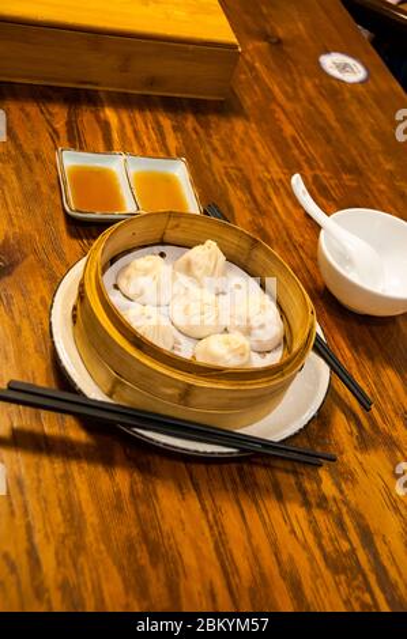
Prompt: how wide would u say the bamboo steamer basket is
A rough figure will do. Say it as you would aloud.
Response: Sixteen centimetres

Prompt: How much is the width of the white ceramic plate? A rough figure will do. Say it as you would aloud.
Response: Twenty centimetres

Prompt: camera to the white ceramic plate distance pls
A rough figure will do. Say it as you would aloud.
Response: Seventy-two centimetres

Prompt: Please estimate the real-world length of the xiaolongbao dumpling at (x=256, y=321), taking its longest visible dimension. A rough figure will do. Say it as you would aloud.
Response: Five centimetres

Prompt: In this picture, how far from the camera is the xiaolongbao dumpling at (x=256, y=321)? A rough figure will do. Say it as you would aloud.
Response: Seventy-four centimetres

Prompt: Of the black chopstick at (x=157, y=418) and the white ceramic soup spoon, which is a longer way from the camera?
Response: The white ceramic soup spoon

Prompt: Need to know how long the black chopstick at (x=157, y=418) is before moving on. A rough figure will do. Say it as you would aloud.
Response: Twenty-two centimetres

